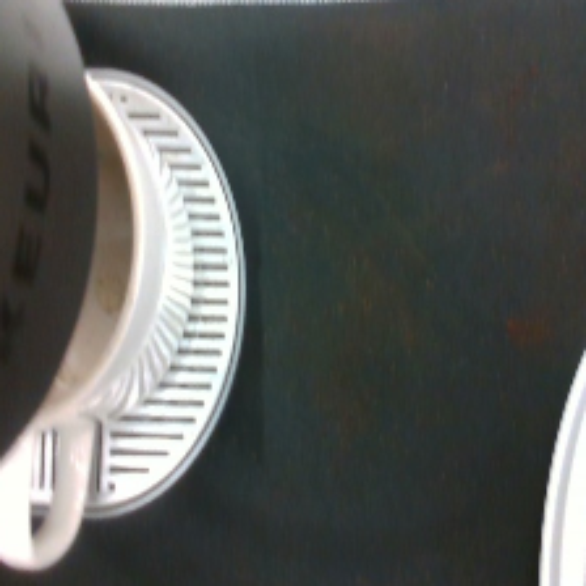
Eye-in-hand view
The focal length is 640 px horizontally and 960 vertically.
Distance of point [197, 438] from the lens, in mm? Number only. 324
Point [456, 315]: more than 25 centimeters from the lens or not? yep
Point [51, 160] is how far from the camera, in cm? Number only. 12.8
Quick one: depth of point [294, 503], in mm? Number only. 343
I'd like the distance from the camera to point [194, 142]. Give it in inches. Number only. 13.1
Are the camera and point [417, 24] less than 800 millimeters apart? yep
